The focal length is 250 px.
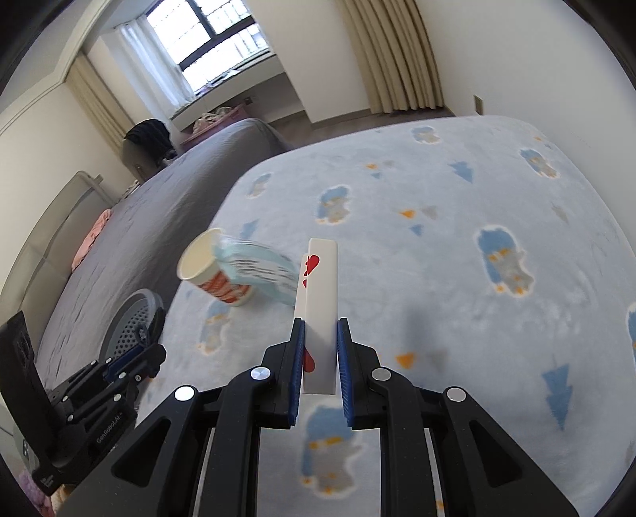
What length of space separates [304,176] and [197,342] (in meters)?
0.327

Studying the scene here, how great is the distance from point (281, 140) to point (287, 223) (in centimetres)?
87.2

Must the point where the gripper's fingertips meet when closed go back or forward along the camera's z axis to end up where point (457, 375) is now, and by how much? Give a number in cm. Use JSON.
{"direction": "forward", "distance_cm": 2.9}

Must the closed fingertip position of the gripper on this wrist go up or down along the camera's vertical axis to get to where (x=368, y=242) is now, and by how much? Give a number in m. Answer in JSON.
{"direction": "up", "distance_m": 0.070}

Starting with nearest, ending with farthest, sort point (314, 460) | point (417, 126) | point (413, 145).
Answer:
1. point (314, 460)
2. point (413, 145)
3. point (417, 126)

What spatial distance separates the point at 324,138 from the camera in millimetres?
1567

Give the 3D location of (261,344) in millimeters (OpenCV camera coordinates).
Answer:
(-61, 77, 247)

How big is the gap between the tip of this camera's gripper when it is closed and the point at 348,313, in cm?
10.5

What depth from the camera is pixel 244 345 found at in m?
0.254

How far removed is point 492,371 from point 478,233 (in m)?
0.146

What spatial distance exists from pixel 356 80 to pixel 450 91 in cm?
69.4

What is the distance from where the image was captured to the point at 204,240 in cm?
27.3

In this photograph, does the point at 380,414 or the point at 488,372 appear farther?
the point at 488,372

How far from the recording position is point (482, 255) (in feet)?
0.675

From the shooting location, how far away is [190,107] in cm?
178.9

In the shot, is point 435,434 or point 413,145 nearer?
point 435,434

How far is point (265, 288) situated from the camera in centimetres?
23.1

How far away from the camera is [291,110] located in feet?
6.899

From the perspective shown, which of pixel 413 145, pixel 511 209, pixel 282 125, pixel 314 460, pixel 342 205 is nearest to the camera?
pixel 314 460

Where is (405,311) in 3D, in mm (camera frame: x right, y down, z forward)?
(77, 36, 209)

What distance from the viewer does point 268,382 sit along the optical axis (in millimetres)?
72

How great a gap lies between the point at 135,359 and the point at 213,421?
0.140 m

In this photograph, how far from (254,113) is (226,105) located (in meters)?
0.343

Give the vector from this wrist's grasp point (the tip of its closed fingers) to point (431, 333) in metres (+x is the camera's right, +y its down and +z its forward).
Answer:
(0.094, 0.016, 0.058)

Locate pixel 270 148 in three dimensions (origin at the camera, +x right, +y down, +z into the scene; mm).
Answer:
(-225, -572, 1013)

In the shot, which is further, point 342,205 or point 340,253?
point 342,205

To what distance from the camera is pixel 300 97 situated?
1.548 m
